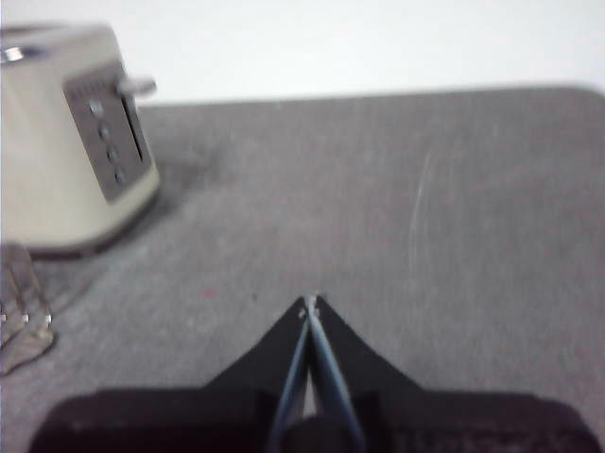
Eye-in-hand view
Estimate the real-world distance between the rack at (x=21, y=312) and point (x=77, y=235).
About 7.2 centimeters.

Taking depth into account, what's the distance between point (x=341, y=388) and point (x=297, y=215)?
About 33.5 centimeters.

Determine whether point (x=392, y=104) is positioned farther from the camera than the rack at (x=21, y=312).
Yes.

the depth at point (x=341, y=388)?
About 8.1 centimeters.

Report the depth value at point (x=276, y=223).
About 40.5 centimeters.

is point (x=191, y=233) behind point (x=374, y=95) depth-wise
No.

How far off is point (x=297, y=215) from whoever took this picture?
About 41.3 centimeters.

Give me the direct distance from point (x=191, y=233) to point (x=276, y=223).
About 8.1 centimeters.

